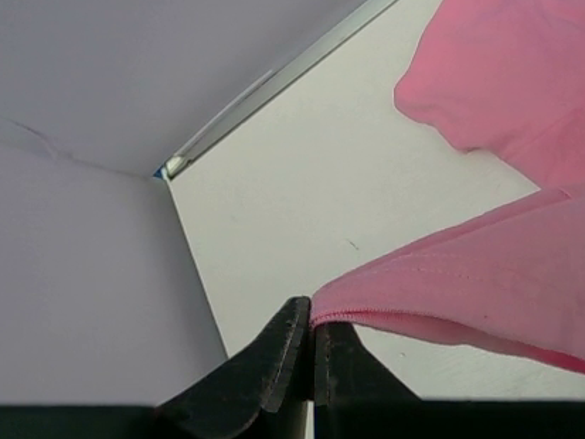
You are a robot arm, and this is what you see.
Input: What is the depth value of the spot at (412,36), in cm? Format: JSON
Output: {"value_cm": 52.9}
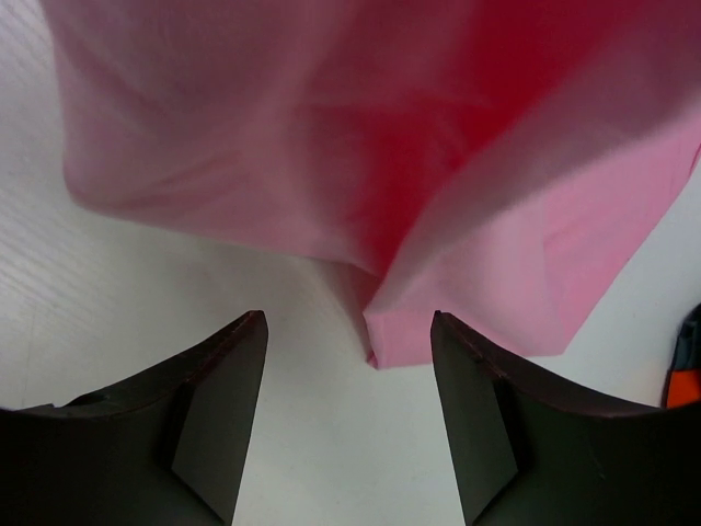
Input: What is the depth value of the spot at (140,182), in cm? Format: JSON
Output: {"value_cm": 18.2}
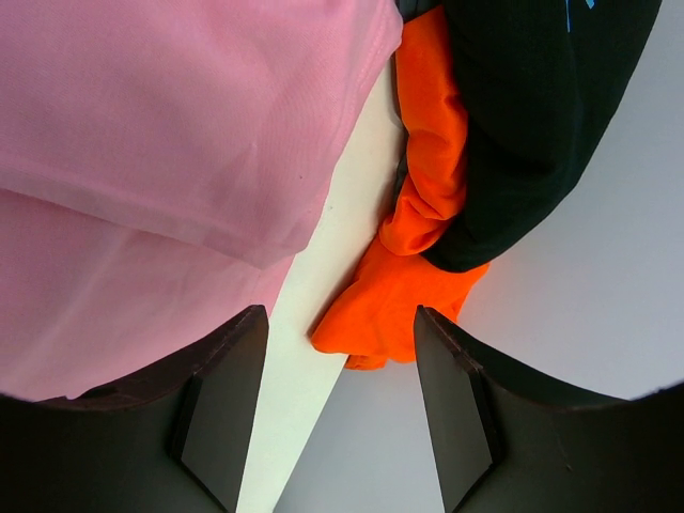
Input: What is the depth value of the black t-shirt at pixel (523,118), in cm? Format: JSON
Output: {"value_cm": 20.0}
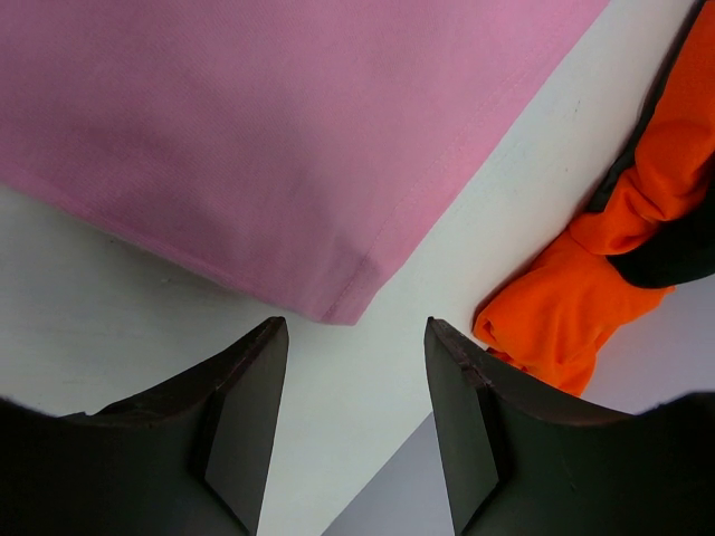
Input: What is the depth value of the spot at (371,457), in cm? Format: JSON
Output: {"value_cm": 35.0}
